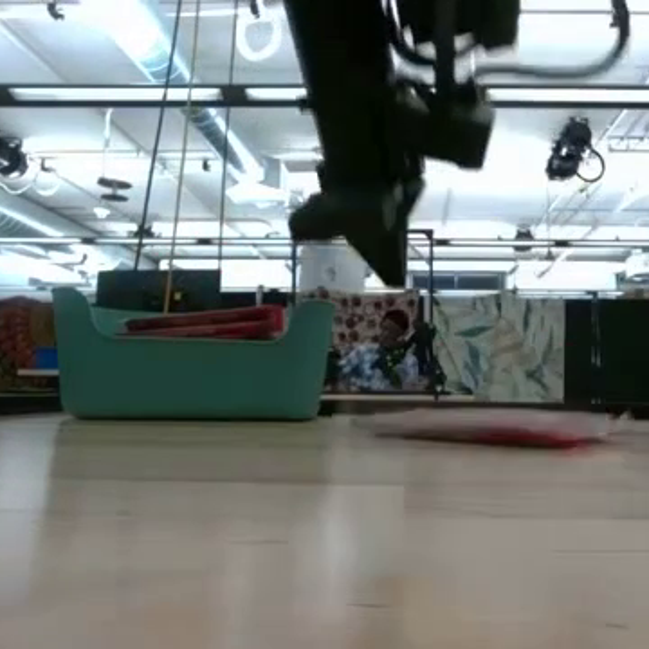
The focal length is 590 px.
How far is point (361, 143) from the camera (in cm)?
35.6
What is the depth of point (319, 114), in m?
0.358
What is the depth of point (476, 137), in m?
0.347
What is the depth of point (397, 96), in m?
0.348
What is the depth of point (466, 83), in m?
0.390
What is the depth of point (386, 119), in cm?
34.8
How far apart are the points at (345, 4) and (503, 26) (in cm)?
9.3
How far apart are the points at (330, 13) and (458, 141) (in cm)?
9.9
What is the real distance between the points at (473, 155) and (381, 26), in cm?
9.0
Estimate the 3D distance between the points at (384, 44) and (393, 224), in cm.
11.4
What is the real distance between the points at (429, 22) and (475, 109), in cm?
5.9
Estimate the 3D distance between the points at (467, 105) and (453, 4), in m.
0.063
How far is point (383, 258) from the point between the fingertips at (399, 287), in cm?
3.2
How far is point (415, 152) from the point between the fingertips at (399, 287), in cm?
10.9
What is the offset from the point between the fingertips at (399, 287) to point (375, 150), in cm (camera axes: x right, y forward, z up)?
-1.4, -7.5, 7.9
